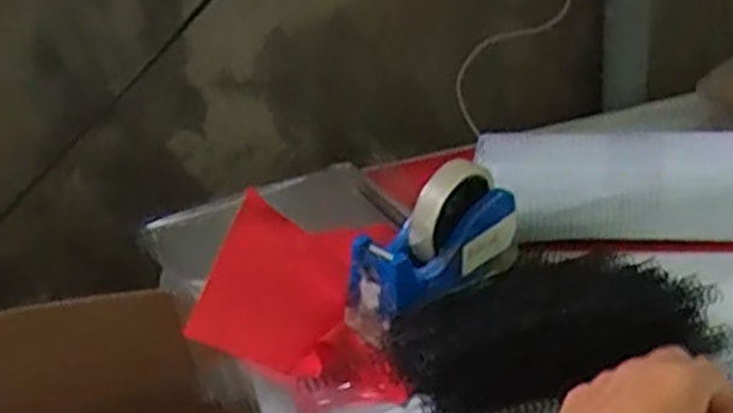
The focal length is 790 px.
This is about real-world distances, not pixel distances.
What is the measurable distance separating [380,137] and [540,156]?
35.2 cm

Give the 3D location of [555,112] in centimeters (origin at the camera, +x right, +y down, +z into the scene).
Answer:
(26.9, -13.3, 111.8)

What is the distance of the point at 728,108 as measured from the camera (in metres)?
0.866

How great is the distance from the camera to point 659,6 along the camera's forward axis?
106.2 centimetres

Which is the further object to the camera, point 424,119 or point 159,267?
point 424,119

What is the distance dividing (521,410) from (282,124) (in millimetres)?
572

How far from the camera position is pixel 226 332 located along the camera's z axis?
0.622 meters

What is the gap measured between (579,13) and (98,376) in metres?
0.756

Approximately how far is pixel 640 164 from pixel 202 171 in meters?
0.575

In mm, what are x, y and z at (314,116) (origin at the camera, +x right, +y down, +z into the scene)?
(-66, -114, 1001)

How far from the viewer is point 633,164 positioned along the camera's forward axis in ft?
2.206

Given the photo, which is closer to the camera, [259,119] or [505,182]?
[505,182]

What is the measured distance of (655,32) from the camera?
107.7 cm

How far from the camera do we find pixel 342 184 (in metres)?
0.938

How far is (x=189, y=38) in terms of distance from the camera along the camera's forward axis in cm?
77.8

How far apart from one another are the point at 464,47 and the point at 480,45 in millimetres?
21

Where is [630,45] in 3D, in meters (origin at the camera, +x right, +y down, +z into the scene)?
(0.362, -0.220, 1.076)

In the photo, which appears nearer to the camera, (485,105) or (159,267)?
(159,267)

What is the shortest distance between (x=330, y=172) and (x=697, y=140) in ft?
1.313

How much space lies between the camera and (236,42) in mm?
878

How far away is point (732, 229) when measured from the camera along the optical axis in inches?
26.75

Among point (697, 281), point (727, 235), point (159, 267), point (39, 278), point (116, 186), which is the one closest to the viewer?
point (697, 281)

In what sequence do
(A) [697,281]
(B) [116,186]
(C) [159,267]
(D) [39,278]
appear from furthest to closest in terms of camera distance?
(D) [39,278], (B) [116,186], (C) [159,267], (A) [697,281]
